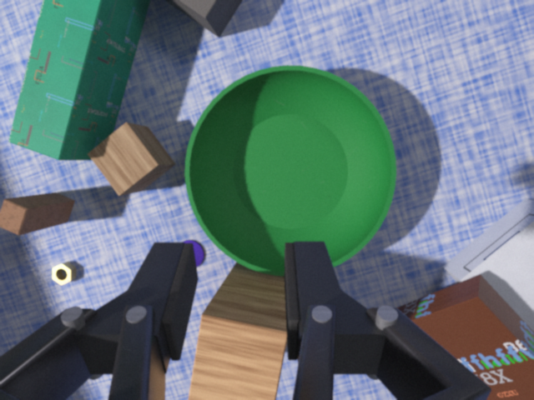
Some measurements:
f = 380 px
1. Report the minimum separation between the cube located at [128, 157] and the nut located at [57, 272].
~90 millimeters
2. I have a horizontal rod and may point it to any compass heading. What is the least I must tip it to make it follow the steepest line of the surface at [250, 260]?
~79 deg
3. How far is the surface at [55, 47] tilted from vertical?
~90 deg
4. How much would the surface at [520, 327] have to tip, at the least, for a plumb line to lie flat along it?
~34 deg
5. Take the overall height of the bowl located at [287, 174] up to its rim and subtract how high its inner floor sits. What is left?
~36 millimeters
